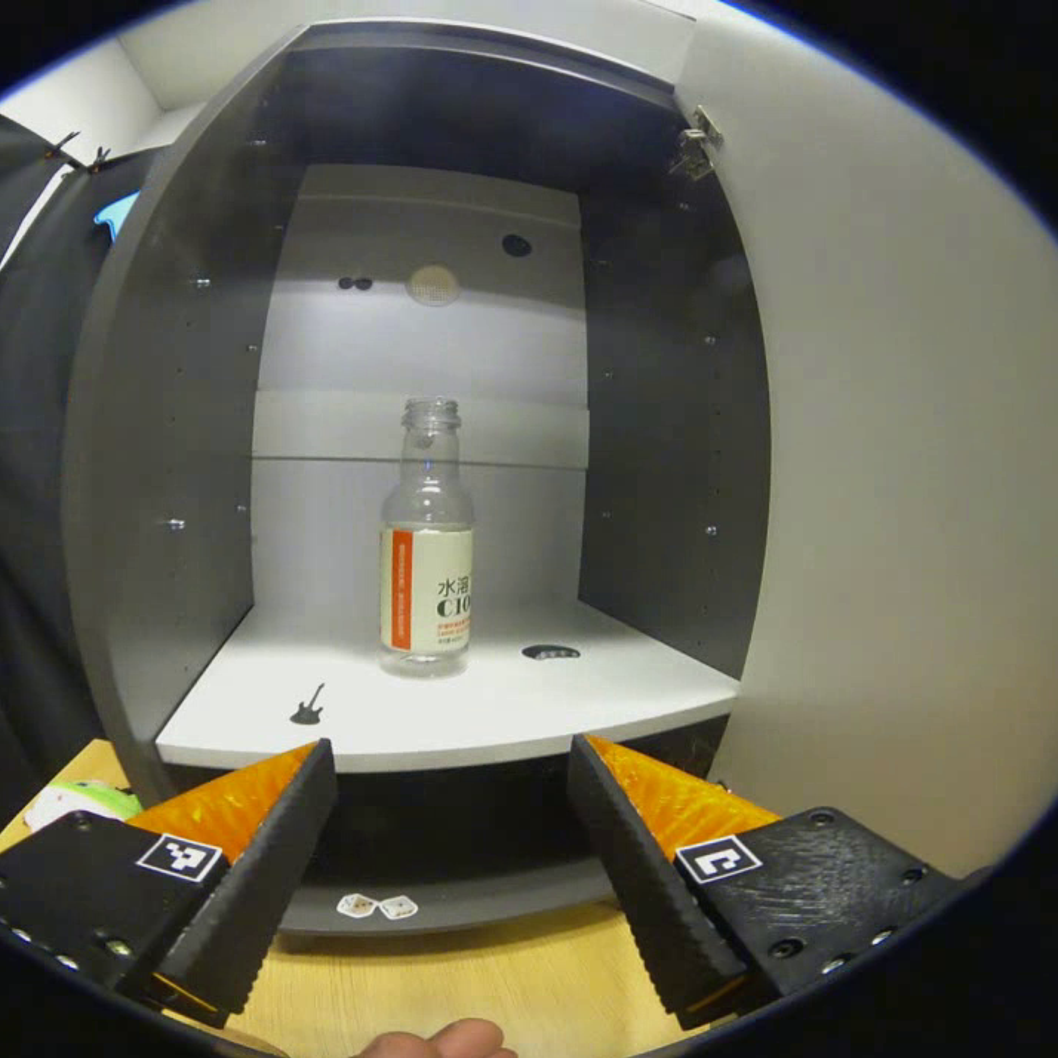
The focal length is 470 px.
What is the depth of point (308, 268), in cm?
38.9
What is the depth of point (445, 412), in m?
0.278
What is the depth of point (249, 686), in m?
0.252
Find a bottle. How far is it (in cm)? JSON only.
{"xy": [428, 506], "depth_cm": 27.7}
